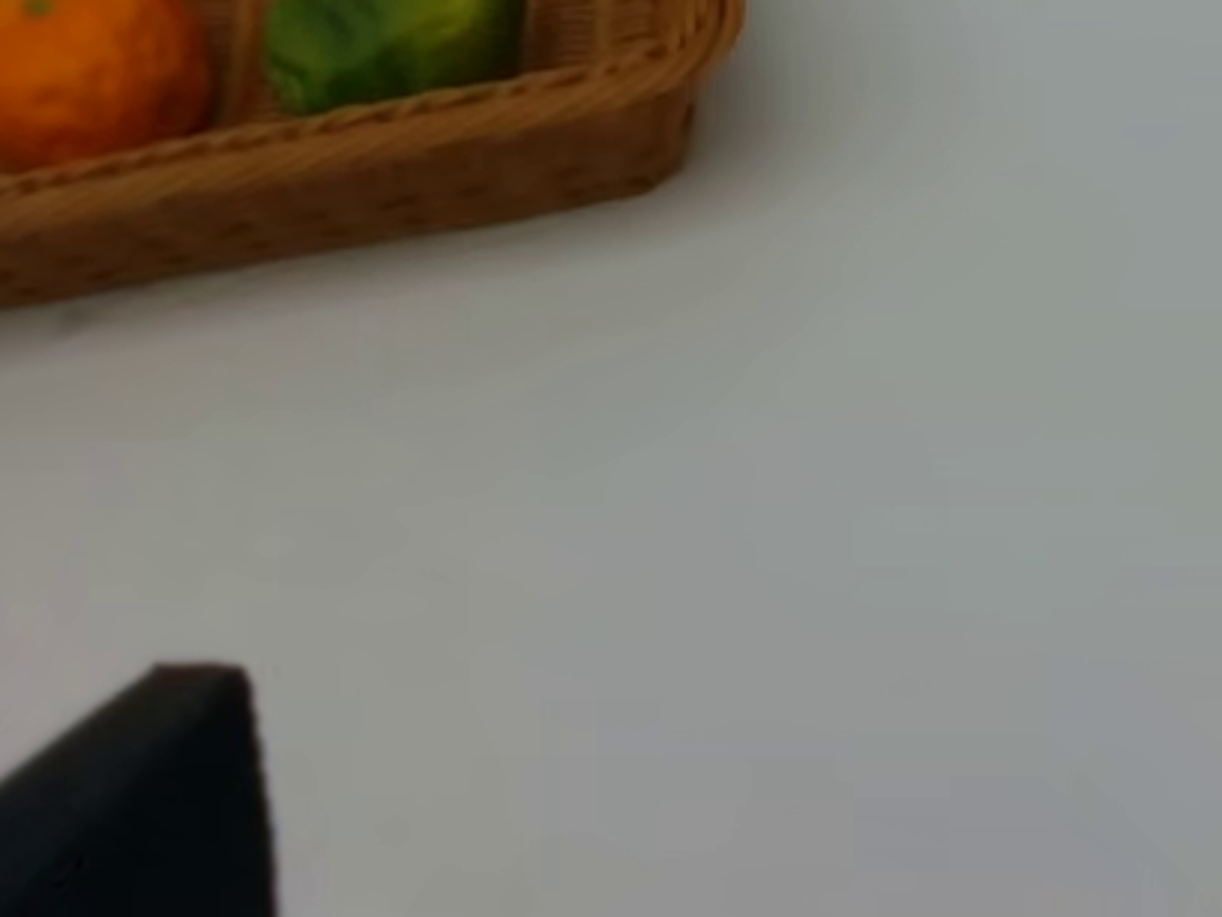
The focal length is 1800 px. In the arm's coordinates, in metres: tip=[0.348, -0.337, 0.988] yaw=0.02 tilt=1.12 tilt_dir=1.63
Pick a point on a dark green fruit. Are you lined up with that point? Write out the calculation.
Dark green fruit: pixel (393, 10)
Where the gripper would land if lowered straight down: below the image
Gap right in the image ~ -0.156 m
Gap up in the image ~ 0.354 m
Image right, in the arm's axes = (cos(yaw), sin(yaw)) = (cos(0.02), sin(0.02)) = (1.000, 0.020)
Image up, in the arm's axes = (-sin(yaw), cos(yaw)) = (-0.020, 1.000)
Move = gap right * image right + gap up * image up = -0.156 * (1.000, 0.020) + 0.354 * (-0.020, 1.000) = (-0.163, 0.351) m
Goal = tip + move = (0.348, -0.337) + (-0.163, 0.351) = (0.185, 0.014) m
Distance to move = sqrt((-0.163)**2 + 0.351**2) = 0.387 m
Lined up (within 0.02 m)? 0.387 >= 0.02, so no
